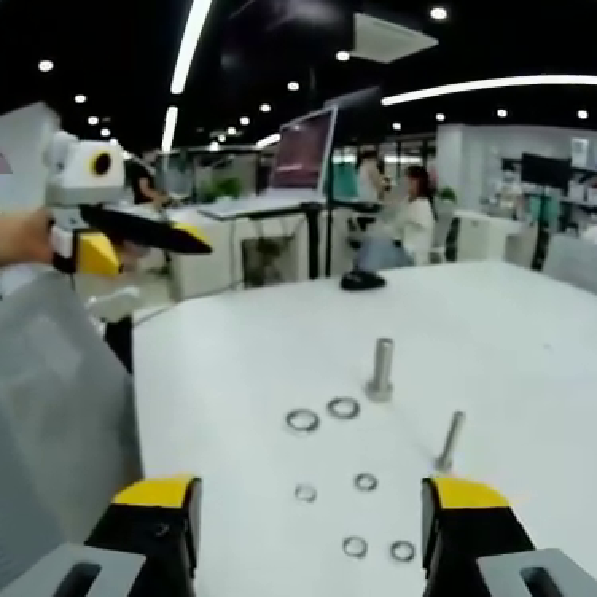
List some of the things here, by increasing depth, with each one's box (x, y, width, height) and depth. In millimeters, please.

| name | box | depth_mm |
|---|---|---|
| metal washer | [390, 541, 26, 23] | 189 |
| metal washer | [342, 537, 26, 22] | 197 |
| metal washer | [353, 473, 26, 19] | 254 |
| silver metal bolt | [435, 411, 31, 62] | 255 |
| metal washer | [285, 409, 35, 24] | 327 |
| metal washer | [326, 396, 34, 24] | 344 |
| silver metal bolt | [365, 338, 30, 65] | 352 |
| black computer mouse | [341, 269, 46, 22] | 693 |
| computer monitor | [269, 107, 69, 86] | 850 |

